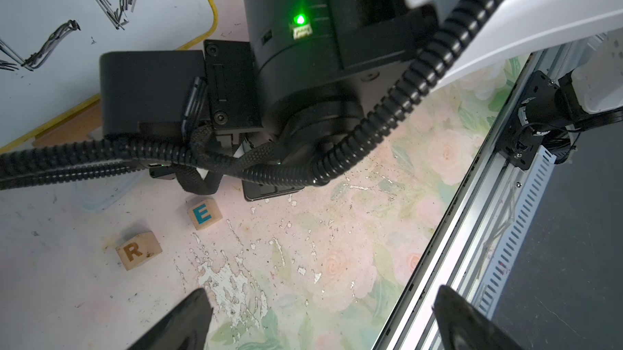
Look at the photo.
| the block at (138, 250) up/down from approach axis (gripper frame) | down: 129 mm |
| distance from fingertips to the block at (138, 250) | 290 mm |
